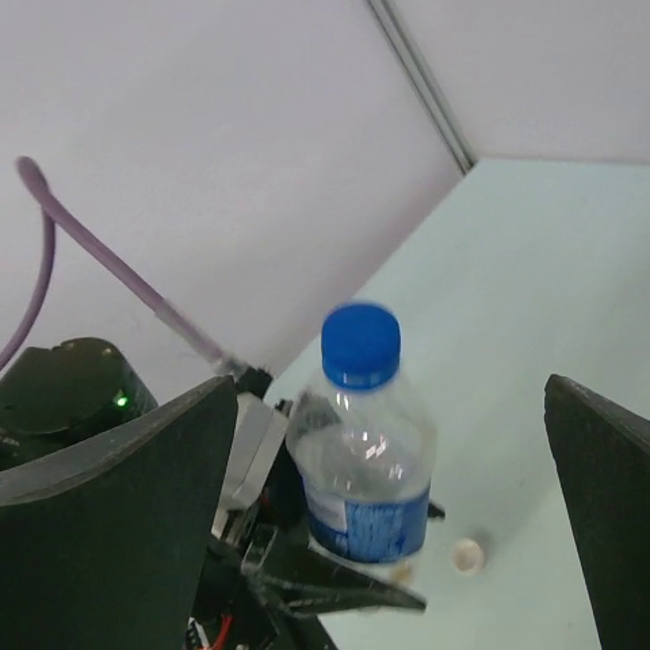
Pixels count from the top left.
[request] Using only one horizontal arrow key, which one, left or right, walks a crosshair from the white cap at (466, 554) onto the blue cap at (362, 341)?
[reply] left
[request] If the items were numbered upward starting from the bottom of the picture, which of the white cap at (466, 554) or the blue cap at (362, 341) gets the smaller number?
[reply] the white cap
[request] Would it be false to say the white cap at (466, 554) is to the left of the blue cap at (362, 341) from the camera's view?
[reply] yes
